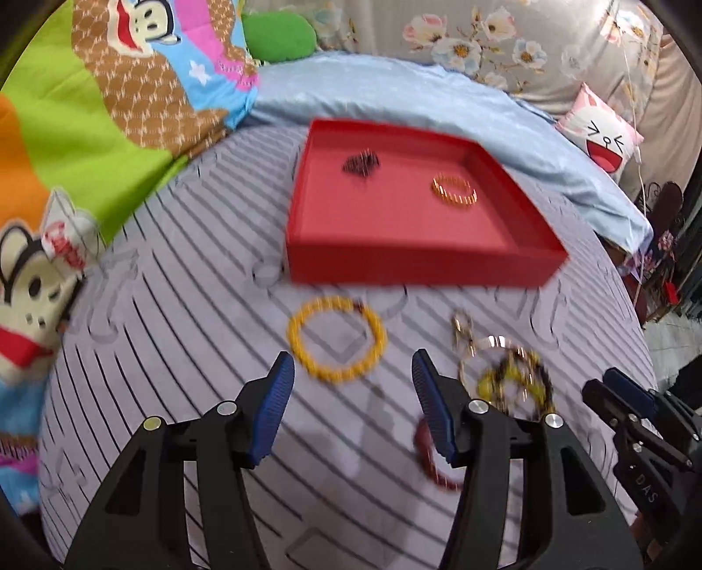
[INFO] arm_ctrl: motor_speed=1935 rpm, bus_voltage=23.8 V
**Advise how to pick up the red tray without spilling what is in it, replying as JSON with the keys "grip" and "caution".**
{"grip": "hold it firmly by its side walls", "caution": "keep it level and move slowly so the small items inside do not slide out"}

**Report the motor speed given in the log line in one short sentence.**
The motor speed is 1935 rpm.

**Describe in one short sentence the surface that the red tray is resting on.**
It is resting on a light grey cloth with dark stripes, which looks like a bedsheet.

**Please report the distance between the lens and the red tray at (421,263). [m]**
0.182 m

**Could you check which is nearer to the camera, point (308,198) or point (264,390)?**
point (264,390)

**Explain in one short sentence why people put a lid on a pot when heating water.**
A lid traps heat and steam, so the water boils faster and uses less energy.

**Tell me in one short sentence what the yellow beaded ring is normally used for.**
It looks like a bracelet, which is normally worn around the wrist as jewellery.

